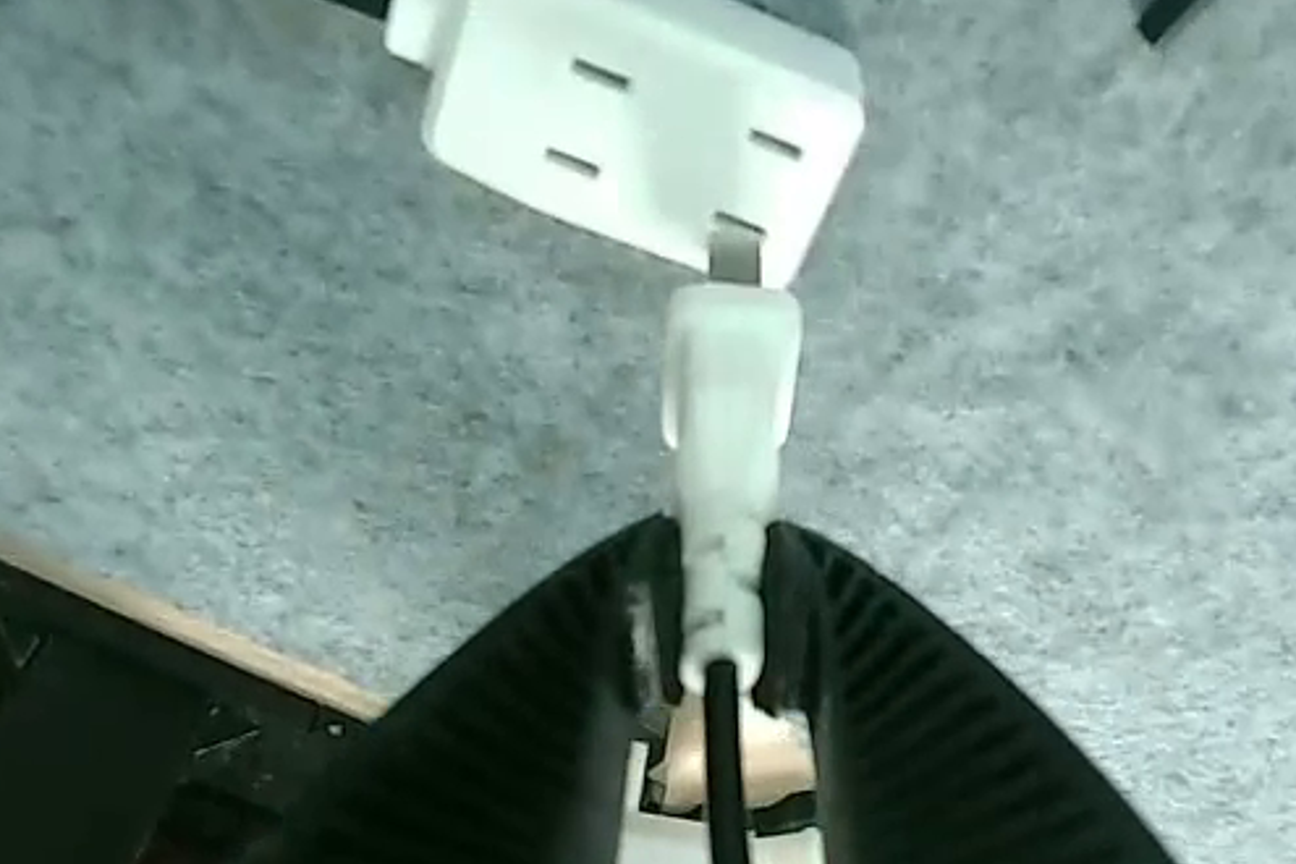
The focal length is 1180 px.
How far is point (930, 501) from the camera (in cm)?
20.1
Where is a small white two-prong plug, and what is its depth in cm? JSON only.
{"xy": [729, 399], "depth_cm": 12.3}
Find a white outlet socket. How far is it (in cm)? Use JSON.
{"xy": [629, 106], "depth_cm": 13.7}
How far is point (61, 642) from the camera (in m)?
0.23
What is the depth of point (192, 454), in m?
0.20
